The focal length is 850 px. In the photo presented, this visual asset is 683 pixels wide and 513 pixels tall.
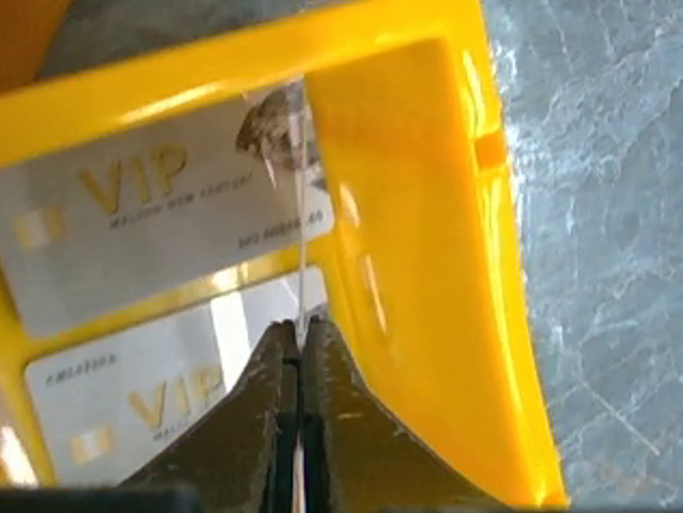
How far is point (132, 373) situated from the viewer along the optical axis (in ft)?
0.732

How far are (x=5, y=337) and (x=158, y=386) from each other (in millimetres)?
43

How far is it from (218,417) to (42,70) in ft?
0.440

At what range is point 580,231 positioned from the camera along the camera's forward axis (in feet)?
0.948

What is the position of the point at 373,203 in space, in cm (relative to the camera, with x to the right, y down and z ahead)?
(0.8, -1.3, 21.2)

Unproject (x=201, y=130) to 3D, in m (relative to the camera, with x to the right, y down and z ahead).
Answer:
(-0.035, -0.032, 0.209)

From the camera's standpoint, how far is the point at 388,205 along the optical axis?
204 mm

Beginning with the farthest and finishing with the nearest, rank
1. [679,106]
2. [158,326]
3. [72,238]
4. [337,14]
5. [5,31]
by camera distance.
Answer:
[679,106]
[158,326]
[72,238]
[5,31]
[337,14]

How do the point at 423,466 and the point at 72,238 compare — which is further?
the point at 72,238

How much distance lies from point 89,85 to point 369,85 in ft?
0.246

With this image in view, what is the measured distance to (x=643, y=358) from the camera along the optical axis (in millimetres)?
317

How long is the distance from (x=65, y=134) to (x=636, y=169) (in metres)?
0.219

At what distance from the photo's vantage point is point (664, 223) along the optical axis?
12.03 inches

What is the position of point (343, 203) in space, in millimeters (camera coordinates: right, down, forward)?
(0, -14, 229)

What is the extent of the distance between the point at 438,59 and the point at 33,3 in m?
0.088

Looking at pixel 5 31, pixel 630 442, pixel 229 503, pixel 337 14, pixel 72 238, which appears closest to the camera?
pixel 229 503

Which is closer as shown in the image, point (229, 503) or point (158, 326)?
point (229, 503)

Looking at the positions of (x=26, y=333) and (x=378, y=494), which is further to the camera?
(x=26, y=333)

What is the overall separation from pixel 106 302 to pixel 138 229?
0.020 m

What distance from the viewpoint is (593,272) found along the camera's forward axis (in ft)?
0.973

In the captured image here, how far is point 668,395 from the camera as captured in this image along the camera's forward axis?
1.077 feet

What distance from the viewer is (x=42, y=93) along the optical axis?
0.129 m

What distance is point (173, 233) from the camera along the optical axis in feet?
0.700
